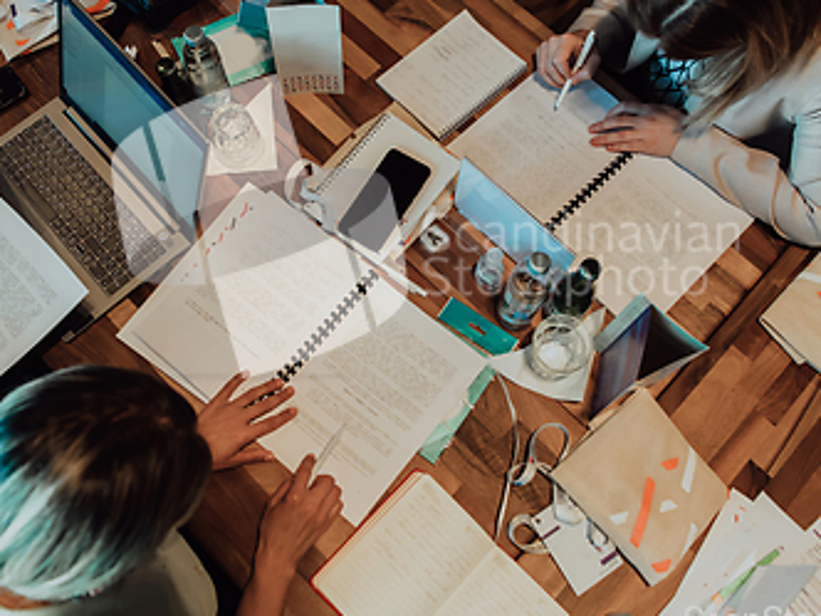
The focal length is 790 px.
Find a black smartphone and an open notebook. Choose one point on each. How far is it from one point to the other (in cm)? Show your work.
Black smartphone: at (384, 199), depth ≈ 104.2 cm
Open notebook: at (602, 194), depth ≈ 110.5 cm
Gap across the image ≈ 30.2 cm
Depth gap = 110.5 - 104.2 = 6.3 cm
Total distance = √(gap across the image² + depth gap²) = √(30.2² + 6.3²) = 30.9 cm
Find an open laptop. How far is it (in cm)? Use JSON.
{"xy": [102, 166], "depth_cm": 107.6}
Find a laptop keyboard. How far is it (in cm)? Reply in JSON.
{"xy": [77, 206], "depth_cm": 106.3}
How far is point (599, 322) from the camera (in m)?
1.034
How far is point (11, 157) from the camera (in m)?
1.087
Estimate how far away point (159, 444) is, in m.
0.759
